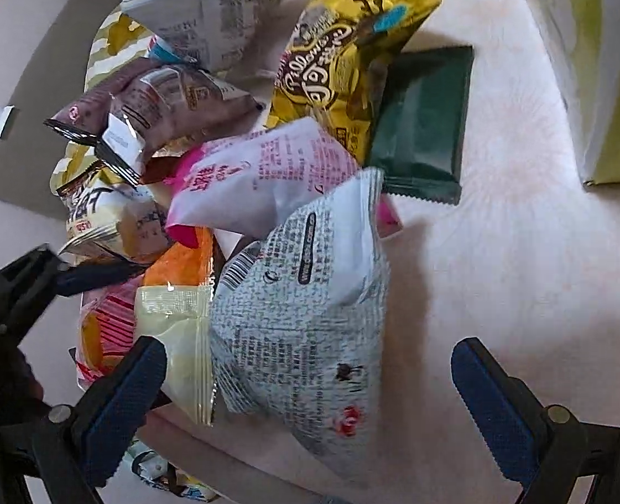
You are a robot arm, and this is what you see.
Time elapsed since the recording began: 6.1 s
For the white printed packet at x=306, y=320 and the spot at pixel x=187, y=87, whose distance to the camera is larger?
That's the spot at pixel x=187, y=87.
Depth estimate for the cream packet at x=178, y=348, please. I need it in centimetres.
Depth: 15.4 centimetres.
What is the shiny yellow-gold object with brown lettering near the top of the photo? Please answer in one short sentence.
It is a snack packet.
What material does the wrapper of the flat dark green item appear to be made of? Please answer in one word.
Plastic
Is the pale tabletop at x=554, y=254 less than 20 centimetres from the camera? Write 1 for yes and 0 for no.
1
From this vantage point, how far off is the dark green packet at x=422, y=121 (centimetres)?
Estimated at 15.4 centimetres.
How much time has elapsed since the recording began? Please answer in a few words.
6.1 seconds
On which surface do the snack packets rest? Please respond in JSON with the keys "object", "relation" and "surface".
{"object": "snack packets", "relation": "on", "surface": "pale tabletop"}
